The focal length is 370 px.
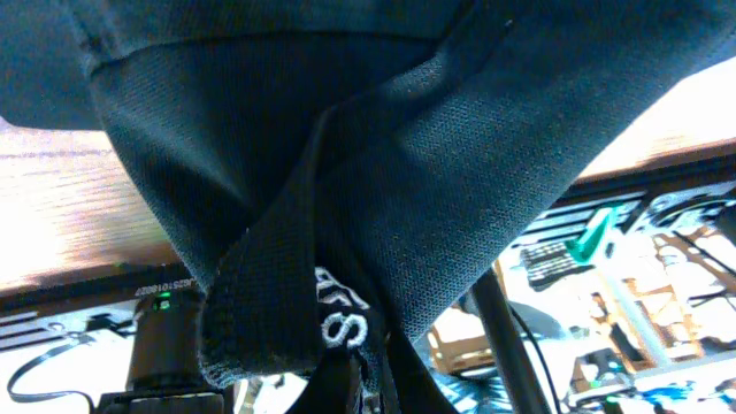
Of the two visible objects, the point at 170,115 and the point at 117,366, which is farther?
the point at 117,366

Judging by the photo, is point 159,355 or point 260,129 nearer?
point 260,129

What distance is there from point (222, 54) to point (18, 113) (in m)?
0.109

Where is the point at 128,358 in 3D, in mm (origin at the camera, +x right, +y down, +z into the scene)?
(-200, 124, 305)

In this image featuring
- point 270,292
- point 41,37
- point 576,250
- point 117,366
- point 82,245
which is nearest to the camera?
point 270,292

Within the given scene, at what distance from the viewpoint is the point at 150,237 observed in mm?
272

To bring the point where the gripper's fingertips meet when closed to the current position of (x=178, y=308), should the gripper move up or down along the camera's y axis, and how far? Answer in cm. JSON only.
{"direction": "down", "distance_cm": 4.4}

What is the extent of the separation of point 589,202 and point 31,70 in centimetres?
37.0

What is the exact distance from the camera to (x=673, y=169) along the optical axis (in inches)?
12.51

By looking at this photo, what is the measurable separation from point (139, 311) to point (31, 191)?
11.4cm

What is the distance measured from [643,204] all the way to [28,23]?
0.417 metres

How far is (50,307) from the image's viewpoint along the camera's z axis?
28.7cm

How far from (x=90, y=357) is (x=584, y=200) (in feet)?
1.373

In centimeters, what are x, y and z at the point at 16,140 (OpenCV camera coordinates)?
(-18.5, -3.5, 19.3)

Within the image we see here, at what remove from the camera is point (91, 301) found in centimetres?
28.6

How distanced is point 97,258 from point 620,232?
1.463 ft

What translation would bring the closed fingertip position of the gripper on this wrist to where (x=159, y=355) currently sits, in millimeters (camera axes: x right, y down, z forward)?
(-156, 76, 180)

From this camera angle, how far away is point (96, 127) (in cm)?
19.3

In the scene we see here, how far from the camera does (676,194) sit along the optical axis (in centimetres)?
30.9

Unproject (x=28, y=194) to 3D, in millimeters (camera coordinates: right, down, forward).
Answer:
(-205, -8, 221)

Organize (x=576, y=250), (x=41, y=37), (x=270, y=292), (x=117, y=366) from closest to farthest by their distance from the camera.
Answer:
(x=270, y=292), (x=41, y=37), (x=117, y=366), (x=576, y=250)

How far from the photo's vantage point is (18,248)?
0.841 feet

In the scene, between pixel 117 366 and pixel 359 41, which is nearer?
pixel 359 41

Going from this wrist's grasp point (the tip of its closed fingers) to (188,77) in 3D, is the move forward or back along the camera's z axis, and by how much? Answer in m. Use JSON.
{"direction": "forward", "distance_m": 0.068}

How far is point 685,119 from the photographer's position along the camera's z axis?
27.7cm

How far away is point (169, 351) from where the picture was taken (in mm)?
278

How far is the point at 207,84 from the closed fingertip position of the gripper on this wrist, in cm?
13.4
